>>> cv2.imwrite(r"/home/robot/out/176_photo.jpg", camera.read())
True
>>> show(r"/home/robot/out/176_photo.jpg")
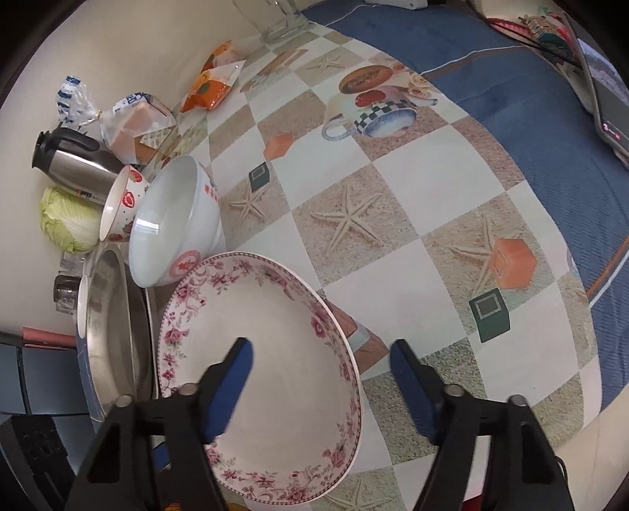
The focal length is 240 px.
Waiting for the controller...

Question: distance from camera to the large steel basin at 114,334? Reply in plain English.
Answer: Estimated at 236 mm.

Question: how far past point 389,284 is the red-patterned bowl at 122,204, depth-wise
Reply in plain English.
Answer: I'd say 79 mm.

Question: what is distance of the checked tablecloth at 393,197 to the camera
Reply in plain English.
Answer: It's about 138 mm away.

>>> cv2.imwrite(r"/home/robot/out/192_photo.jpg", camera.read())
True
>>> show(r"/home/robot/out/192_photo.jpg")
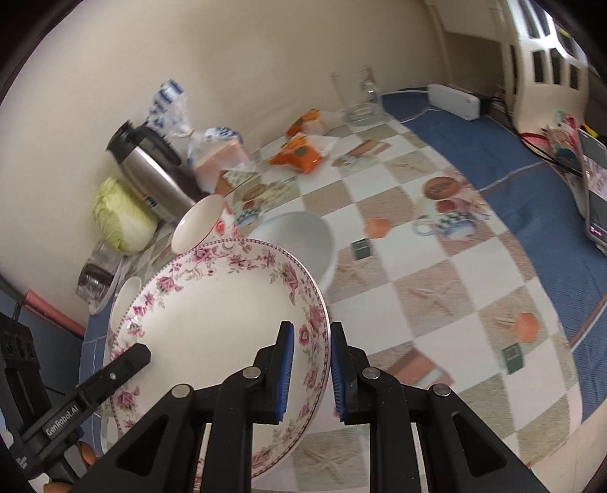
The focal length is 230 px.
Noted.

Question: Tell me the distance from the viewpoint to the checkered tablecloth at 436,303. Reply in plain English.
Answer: 190 mm, roughly.

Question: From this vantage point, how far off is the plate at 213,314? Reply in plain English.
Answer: About 170 mm.

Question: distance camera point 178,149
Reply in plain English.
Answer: Maybe 400 mm.

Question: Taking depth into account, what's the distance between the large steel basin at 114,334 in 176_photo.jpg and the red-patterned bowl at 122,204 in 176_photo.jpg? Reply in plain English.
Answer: approx 173 mm

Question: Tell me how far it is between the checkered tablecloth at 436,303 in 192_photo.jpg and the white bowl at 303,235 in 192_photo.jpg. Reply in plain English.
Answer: 152 mm or so.

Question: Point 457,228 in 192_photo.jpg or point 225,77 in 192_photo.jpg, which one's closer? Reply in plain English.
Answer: Point 457,228 in 192_photo.jpg is in front.

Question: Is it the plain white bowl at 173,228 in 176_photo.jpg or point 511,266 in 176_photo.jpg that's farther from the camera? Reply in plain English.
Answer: Farther: the plain white bowl at 173,228 in 176_photo.jpg

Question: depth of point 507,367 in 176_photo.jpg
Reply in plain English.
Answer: About 95 mm.

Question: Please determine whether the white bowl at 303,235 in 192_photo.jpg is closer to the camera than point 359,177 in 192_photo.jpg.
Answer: yes

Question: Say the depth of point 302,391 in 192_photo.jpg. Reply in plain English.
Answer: Approximately 117 mm.

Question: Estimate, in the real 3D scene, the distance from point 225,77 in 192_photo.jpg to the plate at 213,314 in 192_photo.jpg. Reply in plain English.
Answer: approx 504 mm

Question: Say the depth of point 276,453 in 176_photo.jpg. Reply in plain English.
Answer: Around 137 mm.

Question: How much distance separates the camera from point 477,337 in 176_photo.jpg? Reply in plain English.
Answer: Somewhere near 107 mm.

